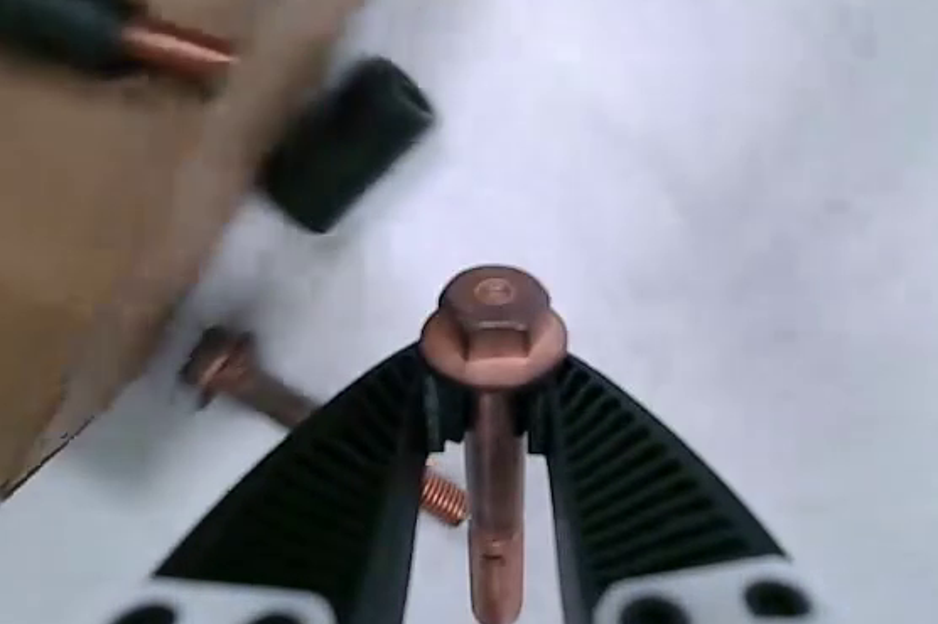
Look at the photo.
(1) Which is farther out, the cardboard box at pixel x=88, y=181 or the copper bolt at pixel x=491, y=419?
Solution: the cardboard box
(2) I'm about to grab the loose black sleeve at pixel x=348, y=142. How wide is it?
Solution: about 2.2 centimeters
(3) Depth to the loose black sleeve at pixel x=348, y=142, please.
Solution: about 15.4 centimeters
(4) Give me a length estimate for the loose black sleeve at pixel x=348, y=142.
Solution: about 4.0 centimeters
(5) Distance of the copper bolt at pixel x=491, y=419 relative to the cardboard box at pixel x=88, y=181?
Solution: about 11.9 centimeters
